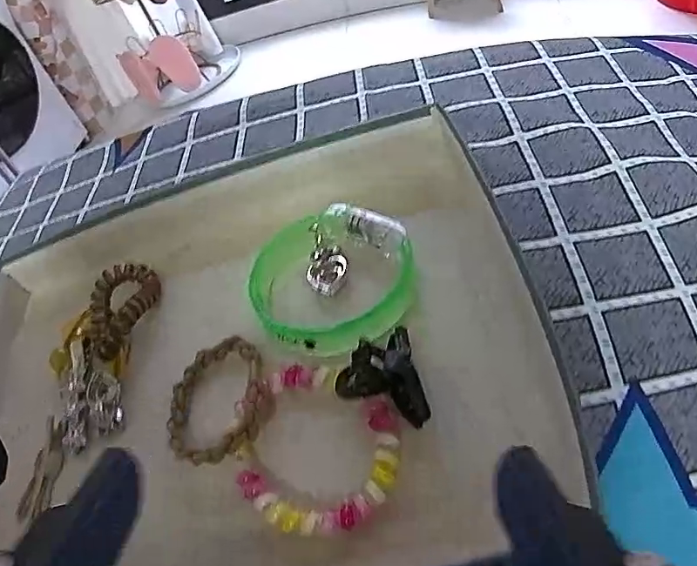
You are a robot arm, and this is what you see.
Tell me how far into the scene pixel (600, 71) sits, measured from the camera. Answer in centimetres. Answer: 30.0
Is the distance from the camera to pixel (632, 503) smaller than the distance from the camera to pixel (183, 86)? Answer: Yes
Say whether pixel (206, 462) sits closer to the lens than pixel (597, 62) does. Answer: Yes
depth of pixel (660, 144)
Answer in centimetres. Answer: 24.8
How far from the camera would you say pixel (431, 275) is (centimetres)? Answer: 23.2
